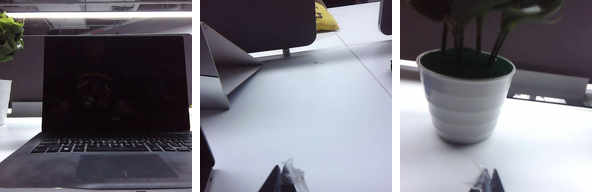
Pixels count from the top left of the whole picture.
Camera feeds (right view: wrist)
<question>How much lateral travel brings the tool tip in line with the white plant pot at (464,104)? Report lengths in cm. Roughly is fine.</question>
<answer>left: 6 centimeters</answer>
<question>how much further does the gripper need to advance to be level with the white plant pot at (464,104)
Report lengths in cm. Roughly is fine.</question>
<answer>18 centimeters</answer>
